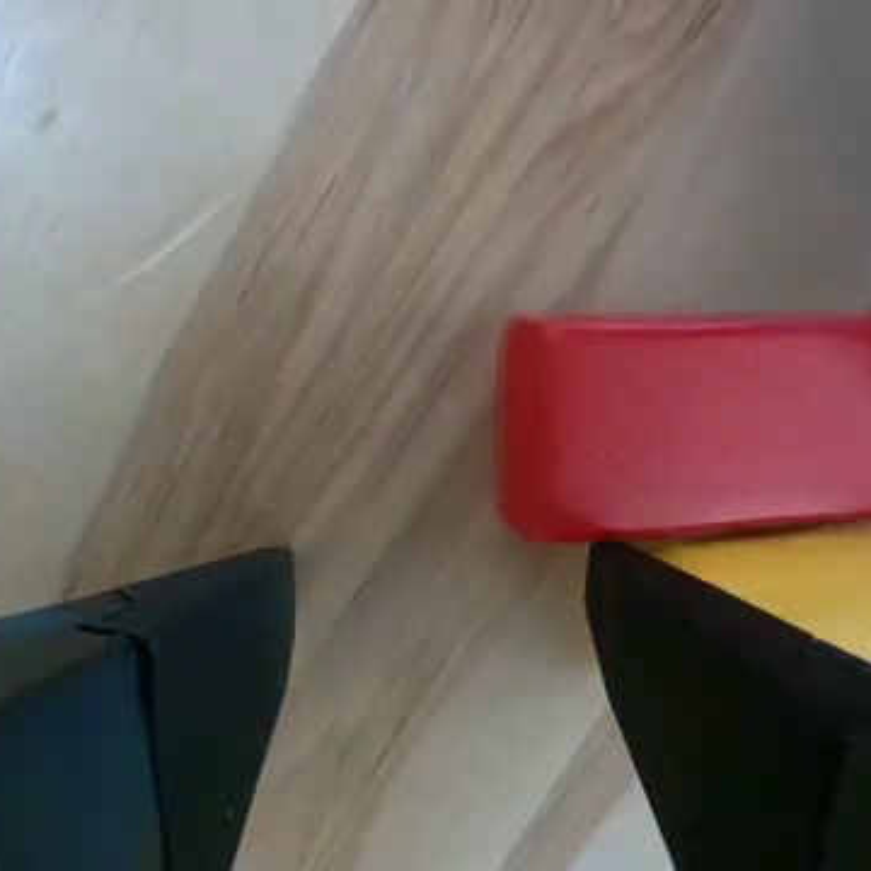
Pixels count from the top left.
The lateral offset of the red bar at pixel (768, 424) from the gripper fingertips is 4.5 centimetres right.
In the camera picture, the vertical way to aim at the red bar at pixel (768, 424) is up.
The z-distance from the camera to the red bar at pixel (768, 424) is 10.6 centimetres.
